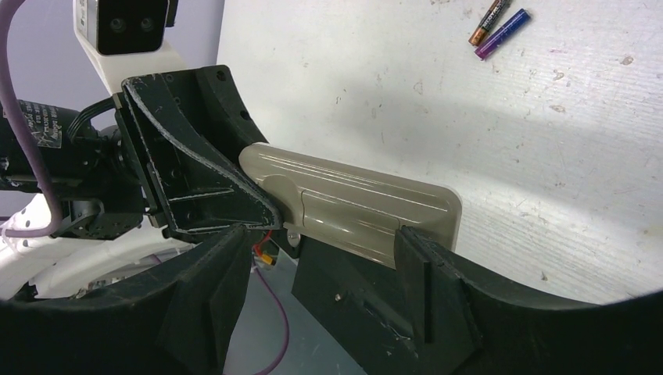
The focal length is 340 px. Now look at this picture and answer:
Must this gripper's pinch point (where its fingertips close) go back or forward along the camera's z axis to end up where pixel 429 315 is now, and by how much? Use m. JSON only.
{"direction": "back", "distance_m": 0.049}

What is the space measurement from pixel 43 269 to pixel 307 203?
0.42 m

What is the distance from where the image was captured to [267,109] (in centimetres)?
53.1

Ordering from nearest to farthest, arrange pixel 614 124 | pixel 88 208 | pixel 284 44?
1. pixel 614 124
2. pixel 88 208
3. pixel 284 44

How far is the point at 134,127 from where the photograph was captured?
213 millimetres

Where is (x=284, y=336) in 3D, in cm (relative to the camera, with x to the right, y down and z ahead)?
(-6.6, 22.0, 49.8)

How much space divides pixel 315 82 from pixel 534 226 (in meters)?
0.30

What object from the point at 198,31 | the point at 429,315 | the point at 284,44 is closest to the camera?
the point at 429,315

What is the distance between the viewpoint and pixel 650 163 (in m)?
0.21

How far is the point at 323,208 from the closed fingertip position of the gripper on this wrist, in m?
0.03

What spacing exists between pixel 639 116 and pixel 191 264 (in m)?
0.27

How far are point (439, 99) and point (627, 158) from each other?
0.15m

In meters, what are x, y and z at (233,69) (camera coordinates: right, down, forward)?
(-0.173, -0.212, 0.611)

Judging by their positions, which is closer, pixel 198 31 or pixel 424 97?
pixel 424 97

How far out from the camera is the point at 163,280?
0.268 ft

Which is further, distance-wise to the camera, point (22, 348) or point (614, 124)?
point (614, 124)

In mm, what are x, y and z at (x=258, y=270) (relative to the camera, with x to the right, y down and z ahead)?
(-115, 137, 553)

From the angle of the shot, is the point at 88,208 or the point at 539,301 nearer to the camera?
the point at 539,301

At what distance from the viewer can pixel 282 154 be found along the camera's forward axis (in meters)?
0.19

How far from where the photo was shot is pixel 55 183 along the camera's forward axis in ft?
0.82

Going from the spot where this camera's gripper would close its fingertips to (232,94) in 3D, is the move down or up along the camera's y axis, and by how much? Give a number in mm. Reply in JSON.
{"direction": "up", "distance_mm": 83}

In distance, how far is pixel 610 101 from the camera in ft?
0.72

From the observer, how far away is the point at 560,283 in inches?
9.66

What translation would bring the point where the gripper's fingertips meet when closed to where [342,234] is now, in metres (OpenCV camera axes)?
(0.010, 0.006, 0.026)

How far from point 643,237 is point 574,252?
0.128 feet

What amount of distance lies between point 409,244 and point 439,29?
10.22 inches

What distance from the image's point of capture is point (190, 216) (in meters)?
0.22
